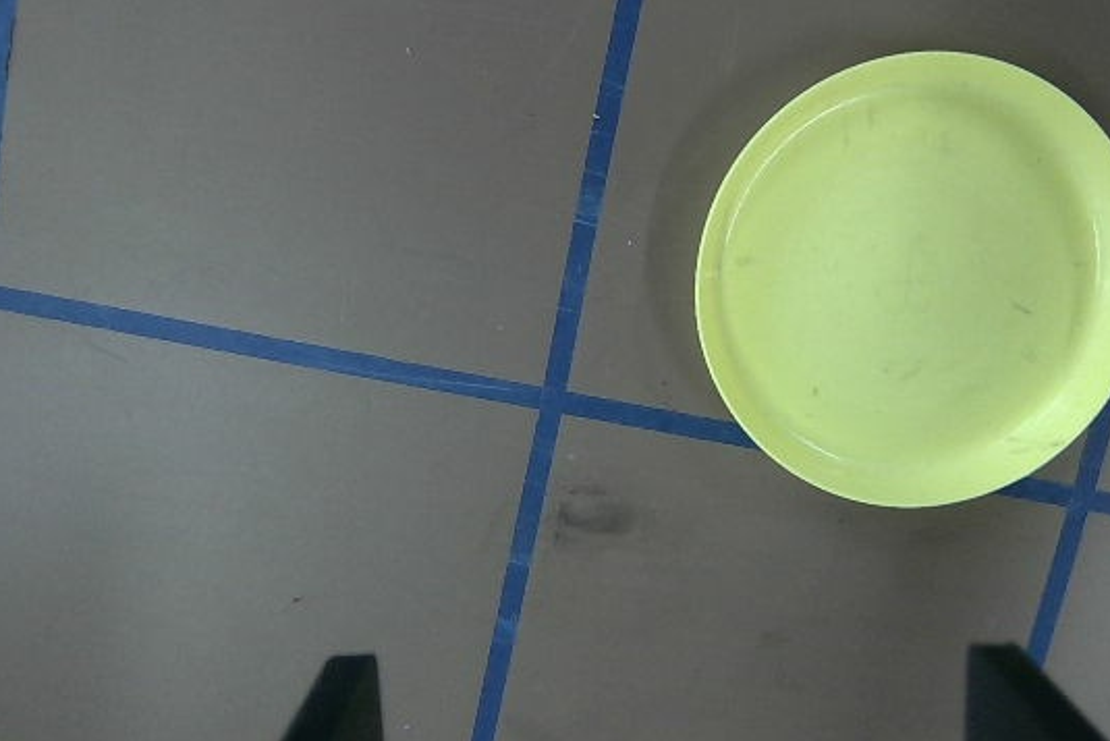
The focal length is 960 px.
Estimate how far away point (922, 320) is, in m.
0.404
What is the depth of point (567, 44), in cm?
38.5
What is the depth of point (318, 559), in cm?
41.8
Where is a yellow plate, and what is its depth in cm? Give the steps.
Pixel: (924, 270)
Edges: (823, 81), (1021, 477)
Apparent span = √((1021 - 823)² + (477 - 81)²) = 443 px
Physical span ≈ 18.5 cm
Distance = focal length × physical span / apparent span = 960 × 18.5 / 443 = 40.1 cm
